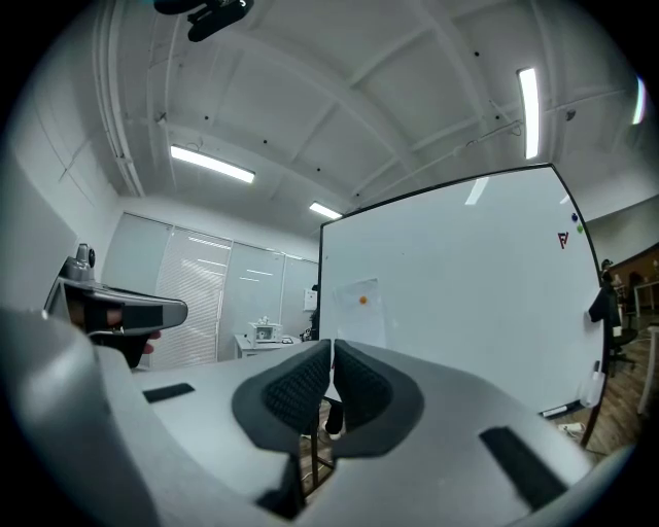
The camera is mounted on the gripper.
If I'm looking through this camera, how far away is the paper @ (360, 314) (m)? about 0.616m
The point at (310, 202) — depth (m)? about 3.560m
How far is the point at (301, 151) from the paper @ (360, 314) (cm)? about 299.5cm
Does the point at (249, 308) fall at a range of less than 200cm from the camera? no
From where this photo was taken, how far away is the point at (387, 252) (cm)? about 61.6cm
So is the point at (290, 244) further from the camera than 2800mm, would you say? yes
